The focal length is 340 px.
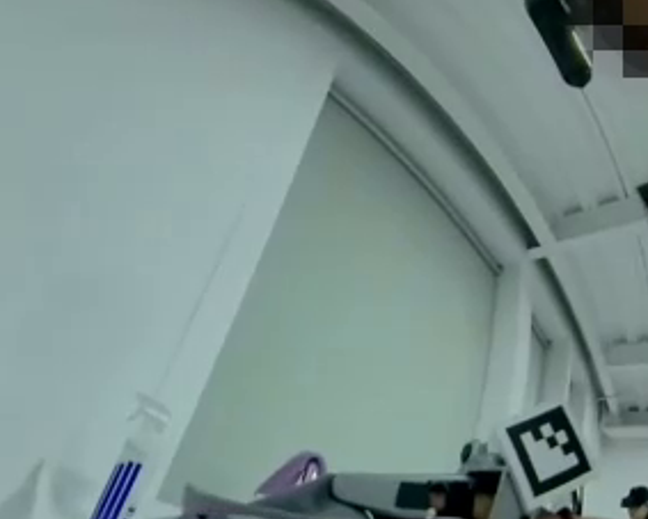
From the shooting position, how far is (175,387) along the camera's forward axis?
2.073 ft

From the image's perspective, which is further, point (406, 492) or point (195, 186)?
point (195, 186)

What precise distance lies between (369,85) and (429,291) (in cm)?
95.0

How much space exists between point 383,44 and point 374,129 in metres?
0.377

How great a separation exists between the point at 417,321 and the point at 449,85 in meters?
1.072

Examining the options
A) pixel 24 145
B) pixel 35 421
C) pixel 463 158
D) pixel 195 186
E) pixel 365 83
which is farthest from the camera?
pixel 463 158

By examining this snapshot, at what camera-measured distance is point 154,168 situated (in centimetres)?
76.4

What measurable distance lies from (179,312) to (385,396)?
0.924 m

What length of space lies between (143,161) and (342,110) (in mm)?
1110

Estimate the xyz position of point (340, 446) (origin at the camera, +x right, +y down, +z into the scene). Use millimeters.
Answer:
(85, 630, 1096)

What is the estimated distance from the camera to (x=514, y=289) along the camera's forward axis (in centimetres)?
212.9

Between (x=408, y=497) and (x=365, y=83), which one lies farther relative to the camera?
(x=365, y=83)

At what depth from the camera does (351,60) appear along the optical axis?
4.971 feet

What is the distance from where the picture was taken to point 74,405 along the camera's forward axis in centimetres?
48.7

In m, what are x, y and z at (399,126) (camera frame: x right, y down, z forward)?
(0.370, -0.628, 1.725)

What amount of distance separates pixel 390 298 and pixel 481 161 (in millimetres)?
1020

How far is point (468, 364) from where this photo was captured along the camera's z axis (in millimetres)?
1772

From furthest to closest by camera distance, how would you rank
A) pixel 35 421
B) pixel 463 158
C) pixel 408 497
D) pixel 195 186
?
pixel 463 158 → pixel 195 186 → pixel 35 421 → pixel 408 497

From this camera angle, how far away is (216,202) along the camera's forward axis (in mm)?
844

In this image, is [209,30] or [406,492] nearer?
[406,492]

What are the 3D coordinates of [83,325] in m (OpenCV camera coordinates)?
(-0.457, 0.113, 0.548)

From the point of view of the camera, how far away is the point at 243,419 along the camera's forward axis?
89.4 centimetres

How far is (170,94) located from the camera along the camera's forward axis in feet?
2.839
